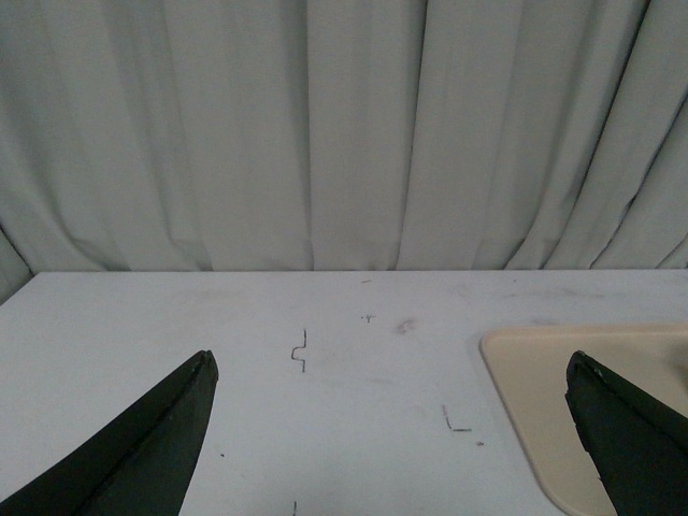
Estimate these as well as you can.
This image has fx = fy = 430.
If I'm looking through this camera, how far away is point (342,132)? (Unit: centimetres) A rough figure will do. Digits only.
48
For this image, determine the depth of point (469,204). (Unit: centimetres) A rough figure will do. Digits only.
55
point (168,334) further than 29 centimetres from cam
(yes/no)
Yes.
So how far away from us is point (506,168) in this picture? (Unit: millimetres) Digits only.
532
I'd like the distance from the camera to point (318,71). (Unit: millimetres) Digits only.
440
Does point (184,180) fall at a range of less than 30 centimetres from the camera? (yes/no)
No.
